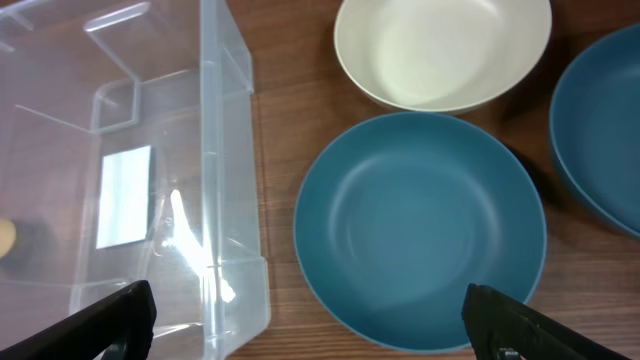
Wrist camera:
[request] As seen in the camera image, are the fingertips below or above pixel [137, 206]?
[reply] below
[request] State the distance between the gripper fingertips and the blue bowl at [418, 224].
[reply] 237 millimeters
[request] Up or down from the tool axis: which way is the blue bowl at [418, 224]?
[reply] down
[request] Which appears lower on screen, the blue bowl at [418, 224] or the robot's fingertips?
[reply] the robot's fingertips
